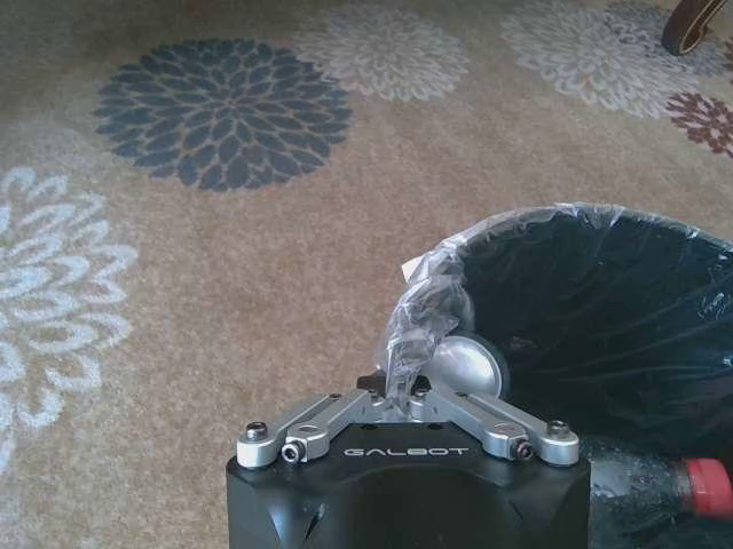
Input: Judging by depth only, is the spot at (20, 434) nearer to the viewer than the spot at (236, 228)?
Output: yes
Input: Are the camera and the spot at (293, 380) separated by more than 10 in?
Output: yes
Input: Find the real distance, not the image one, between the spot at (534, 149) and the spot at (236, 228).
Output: 19.9 in
